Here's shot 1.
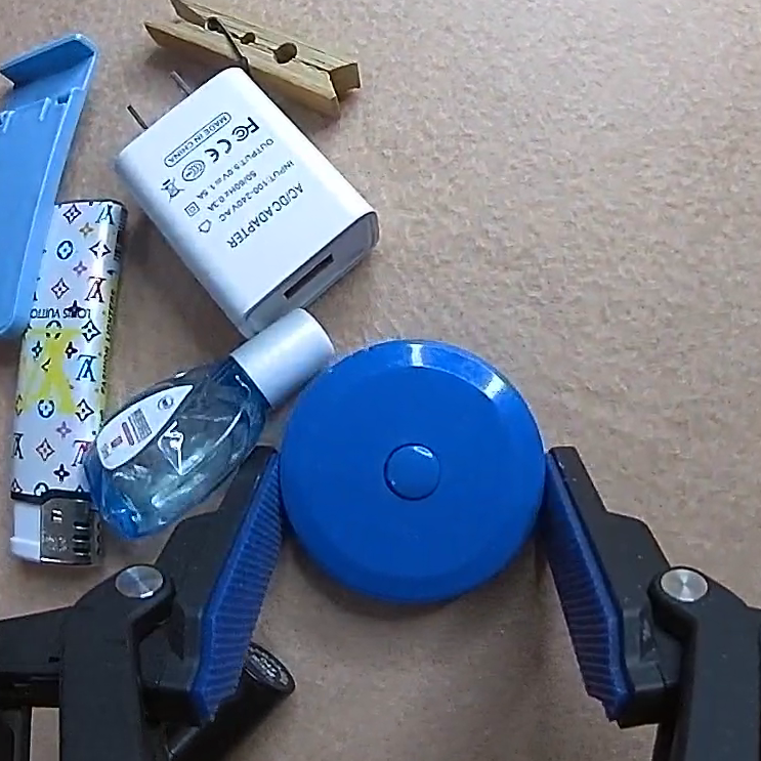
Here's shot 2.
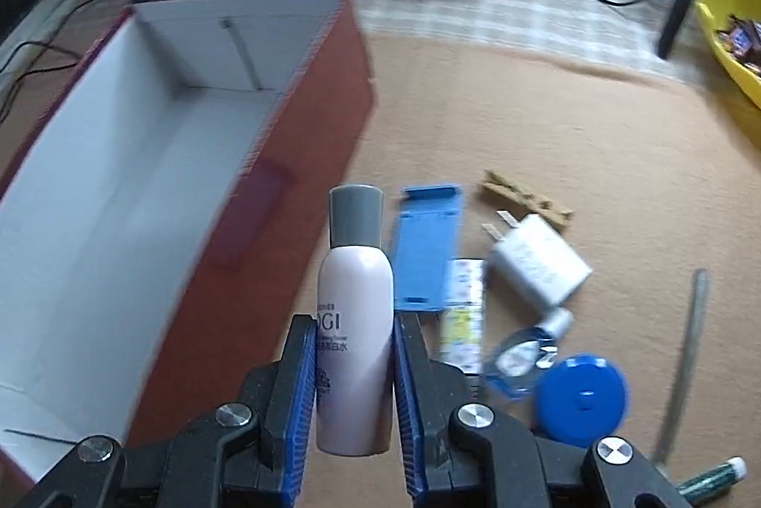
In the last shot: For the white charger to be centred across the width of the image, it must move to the left.
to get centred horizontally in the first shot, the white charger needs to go right.
